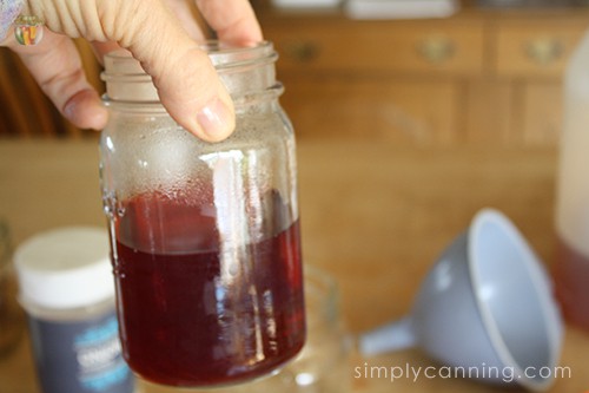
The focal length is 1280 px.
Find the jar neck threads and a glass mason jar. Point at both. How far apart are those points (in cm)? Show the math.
Jar neck threads: at (226, 61), depth ≈ 52.3 cm
Glass mason jar: at (204, 228), depth ≈ 52.7 cm
Offset across the image ≈ 6.8 cm
Depth offset = 52.7 − 52.3 = 0.4 cm
Distance = √(offset across the image² + depth offset²) = √(6.8² + 0.4²) = 6.8 cm
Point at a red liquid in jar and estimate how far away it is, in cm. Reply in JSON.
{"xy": [204, 295], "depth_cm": 52.9}
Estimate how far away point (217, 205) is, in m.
0.526
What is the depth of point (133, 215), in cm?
53.8
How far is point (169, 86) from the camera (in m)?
0.475
